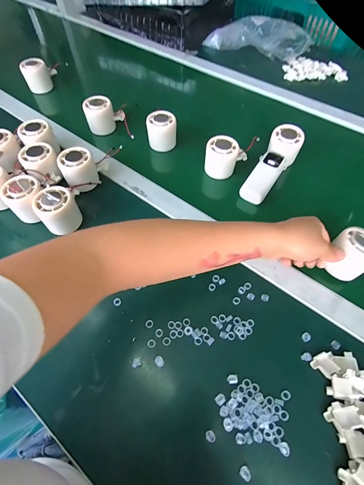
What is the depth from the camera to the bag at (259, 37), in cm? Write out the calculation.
Opposite edges: (214, 30), (309, 47)
Actual size across the view ≈ 26.9 cm
Size in pixels = sqrt((309 - 214)^2 + (47 - 30)^2) = 97 px
Focal length ≈ 250 px
Distance = focal length * actual size / size in pixels = 250 * 26.9 / 97 = 69.3 cm
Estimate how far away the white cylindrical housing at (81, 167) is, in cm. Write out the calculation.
Opposite edges: (69, 147), (88, 191)
Actual size across the view ≈ 8.0 cm
Size in pixels = sqrt((88 - 69)^2 + (191 - 147)^2) = 48 px
Distance = focal length * actual size / size in pixels = 250 * 8.0 / 48 = 41.7 cm
